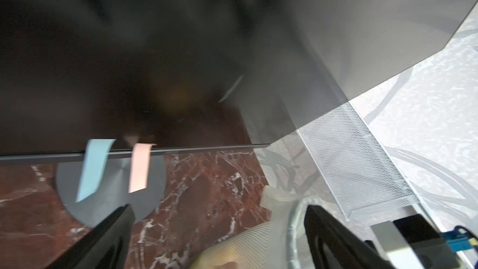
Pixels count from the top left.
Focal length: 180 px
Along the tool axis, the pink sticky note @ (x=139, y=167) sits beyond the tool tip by 10.6 cm.
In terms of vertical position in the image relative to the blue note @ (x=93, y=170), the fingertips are further down.
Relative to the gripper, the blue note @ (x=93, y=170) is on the left.
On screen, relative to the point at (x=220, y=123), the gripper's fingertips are lower.
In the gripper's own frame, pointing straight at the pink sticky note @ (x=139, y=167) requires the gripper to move down.
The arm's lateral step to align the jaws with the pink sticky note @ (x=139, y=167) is 9.6 cm left.
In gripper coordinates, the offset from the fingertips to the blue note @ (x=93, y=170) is 12.6 cm left, 4.2 cm down and 7.5 cm forward.
